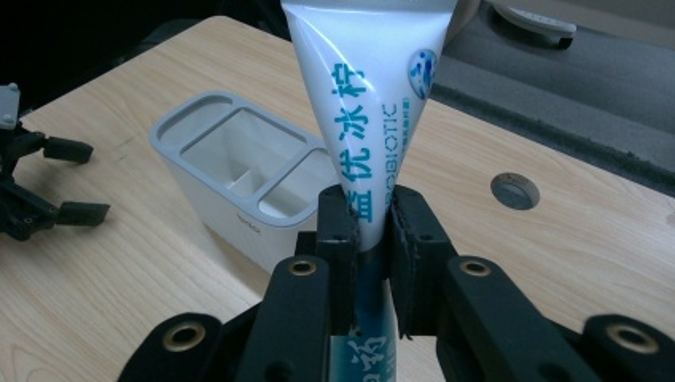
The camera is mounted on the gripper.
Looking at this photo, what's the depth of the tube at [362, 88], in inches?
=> It's roughly 3.1in from the lens.
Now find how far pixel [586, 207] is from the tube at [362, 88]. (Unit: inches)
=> Roughly 14.5in.
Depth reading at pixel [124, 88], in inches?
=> Roughly 18.7in.
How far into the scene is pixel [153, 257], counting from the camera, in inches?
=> I'd estimate 12.6in.
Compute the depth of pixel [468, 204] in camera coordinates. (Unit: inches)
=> Maybe 13.9in.
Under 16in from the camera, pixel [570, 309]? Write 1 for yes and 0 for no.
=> 1
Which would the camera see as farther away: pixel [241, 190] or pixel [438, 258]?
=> My answer is pixel [241, 190].
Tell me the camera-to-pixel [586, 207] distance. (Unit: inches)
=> It's 13.7in away.
